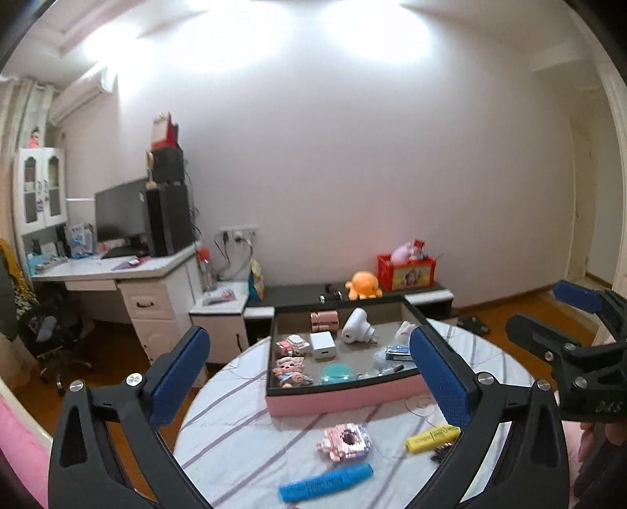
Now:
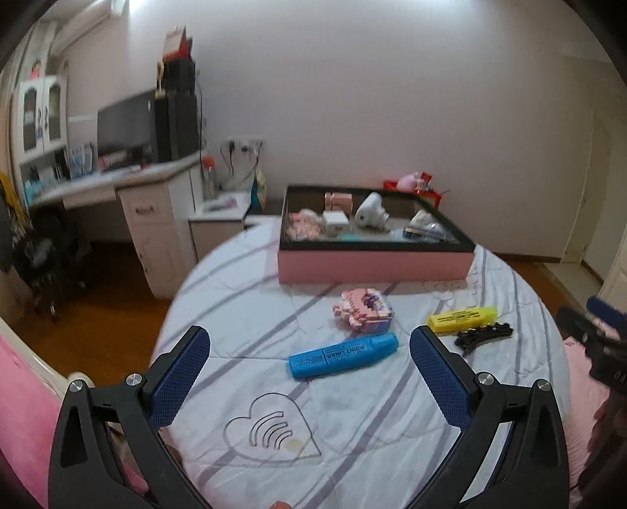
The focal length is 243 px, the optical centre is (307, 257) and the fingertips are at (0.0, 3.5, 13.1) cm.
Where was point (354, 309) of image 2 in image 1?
[333, 447]
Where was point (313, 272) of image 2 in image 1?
[300, 408]
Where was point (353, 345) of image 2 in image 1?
[332, 477]
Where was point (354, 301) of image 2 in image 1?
[334, 439]
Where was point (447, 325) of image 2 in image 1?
[423, 444]
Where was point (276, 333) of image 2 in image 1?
[269, 466]
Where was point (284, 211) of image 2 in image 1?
[272, 338]
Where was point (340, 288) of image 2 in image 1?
[325, 420]
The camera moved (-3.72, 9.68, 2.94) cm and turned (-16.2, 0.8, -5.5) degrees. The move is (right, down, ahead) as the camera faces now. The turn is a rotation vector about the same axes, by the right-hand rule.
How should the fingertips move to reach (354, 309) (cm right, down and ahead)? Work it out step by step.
Match in image 1: (333, 447)
Lens distortion: too large to triangulate
Depth ≈ 23.2 cm
Right of the camera ≈ 4.6 cm
Down from the camera ≈ 5.1 cm
From the fingertips = (right, down, depth) − fingertips = (4.6, 5.1, 23.2) − (0.0, 3.5, 13.1) = (4.6, 1.6, 10.1) cm
Between the fingers? no
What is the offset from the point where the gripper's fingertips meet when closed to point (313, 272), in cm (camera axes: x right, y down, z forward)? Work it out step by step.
Match in image 1: (300, 408)
Lens distortion: too large to triangulate
Depth ≈ 29.2 cm
Right of the camera = (x − centre x) × depth / focal length = (313 − 307) × 29.2 / 243 = 0.7 cm
Down from the camera = (y − centre y) × depth / focal length = (272 − 257) × 29.2 / 243 = 1.8 cm
From the fingertips = (right, down, depth) − fingertips = (0.7, 1.8, 29.2) − (0.0, 3.5, 13.1) = (0.7, -1.7, 16.1) cm
Between the fingers? no
